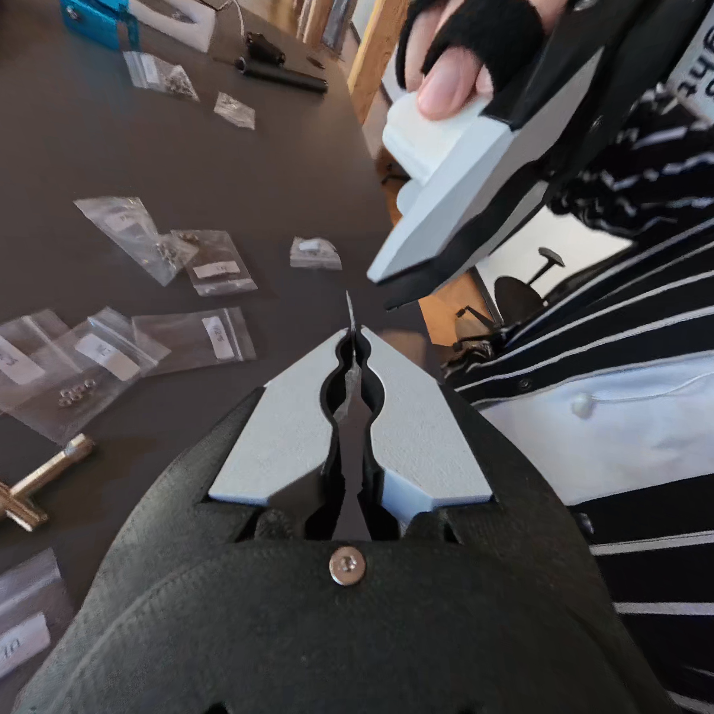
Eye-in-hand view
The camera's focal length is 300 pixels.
How far is the black tube seen at 282,75 from the dark table seen at 231,166?
[A] 37.5 centimetres
[B] 26.3 centimetres
Answer: [B] 26.3 centimetres
Which is closer to the camera if you compare the cross-shaped metal wrench seen at 35,483 and the dark table seen at 231,166?
[A] the dark table
[B] the cross-shaped metal wrench
Answer: [B] the cross-shaped metal wrench
Estimate the distance that separates point 687,546 and the cross-shaped metal wrench seen at 35,483.
[A] 31.7 centimetres
[B] 21.3 centimetres
Answer: [A] 31.7 centimetres
Compute the depth of point 687,546 in camera coordinates.
[A] 16.5 centimetres
[B] 30.5 centimetres
Answer: [A] 16.5 centimetres
